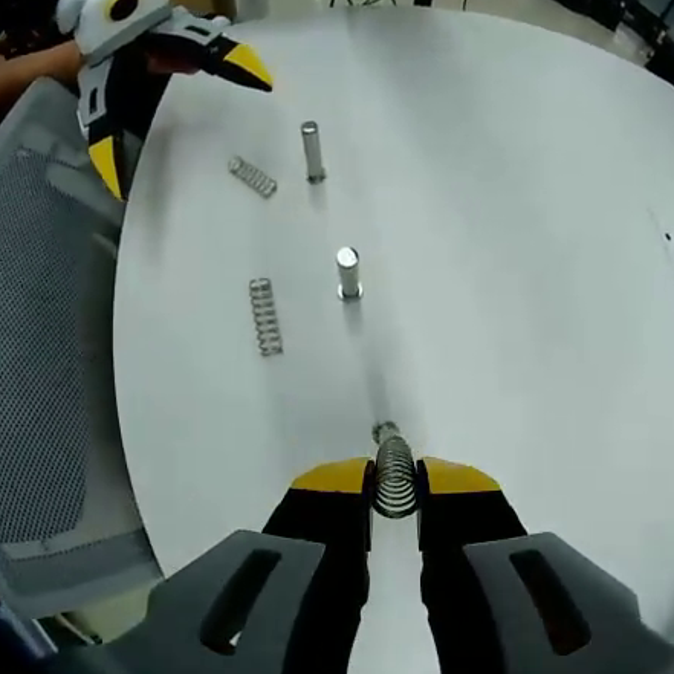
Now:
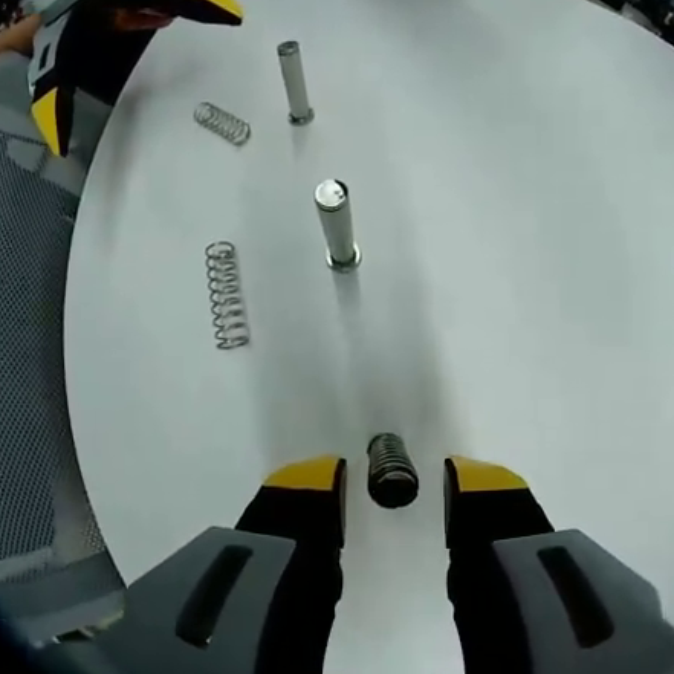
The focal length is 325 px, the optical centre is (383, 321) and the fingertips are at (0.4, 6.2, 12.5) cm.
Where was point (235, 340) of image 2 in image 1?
[272, 349]
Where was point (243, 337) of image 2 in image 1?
[277, 347]
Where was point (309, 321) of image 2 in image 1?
[324, 341]
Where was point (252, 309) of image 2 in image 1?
[284, 329]
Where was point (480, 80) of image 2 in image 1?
[462, 136]
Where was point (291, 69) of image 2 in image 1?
[311, 143]
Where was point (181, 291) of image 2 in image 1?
[218, 316]
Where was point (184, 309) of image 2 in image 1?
[221, 331]
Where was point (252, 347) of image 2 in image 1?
[283, 358]
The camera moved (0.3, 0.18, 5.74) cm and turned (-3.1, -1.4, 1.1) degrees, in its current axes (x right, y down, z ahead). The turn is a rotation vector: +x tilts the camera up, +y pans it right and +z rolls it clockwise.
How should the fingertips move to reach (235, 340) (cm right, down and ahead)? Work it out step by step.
Same point in image 1: (272, 349)
Lens distortion: too large to triangulate
Depth ~ 14.6 cm
Right of the camera ~ -7.2 cm
Down from the camera ~ 0.9 cm
Offset = (right, down, depth) - fingertips = (-7.2, 0.9, 14.6) - (0.4, 6.2, 12.5) = (-7.6, -5.3, 2.1) cm
Is that point where the fingertips would close? no
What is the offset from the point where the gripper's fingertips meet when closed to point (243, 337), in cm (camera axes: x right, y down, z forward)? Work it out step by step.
Same point in image 1: (277, 347)
Lens distortion: small
Corrected for the turn = (277, 347) rotated by (3.1, 1.4, -1.1) degrees = (286, 331)
Shift in x = 286 - 243 = 43 px
Pixels from centre = 286 - 383 = -97 px
Depth = (focal length * move right - pixels from centre * move ahead) / shift = (325 * 0.3 - (-97) * 5.74) / 43 = (97.5 - (-556.78)) / 43 = 654.28 / 43 = 15.2 cm
Right of the camera ~ -7.0 cm
Down from the camera ~ 0.8 cm
Offset = (right, down, depth) - fingertips = (-7.0, 0.8, 15.2) - (0.4, 6.2, 12.5) = (-7.4, -5.4, 2.7) cm
Is that point where the fingertips would close? no
